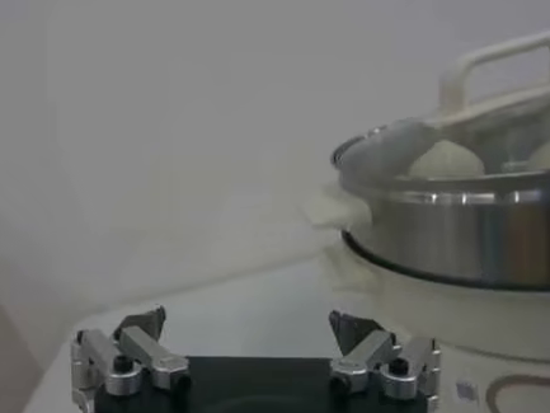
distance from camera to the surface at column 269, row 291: 0.63m.
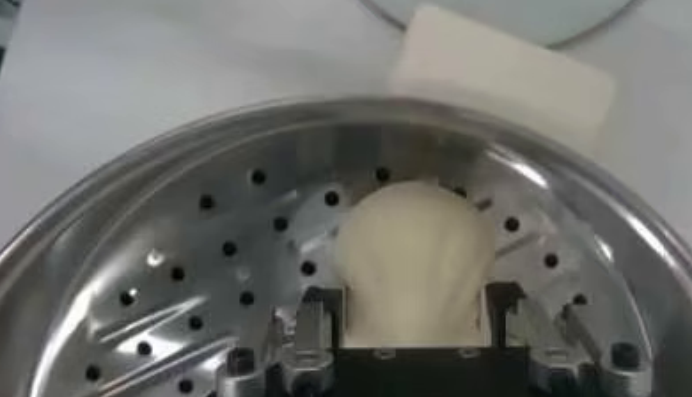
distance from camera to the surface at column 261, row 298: 0.28m.
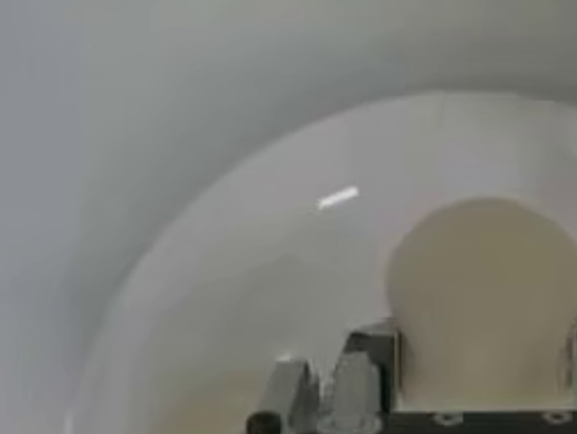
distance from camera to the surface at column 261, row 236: 0.31m.
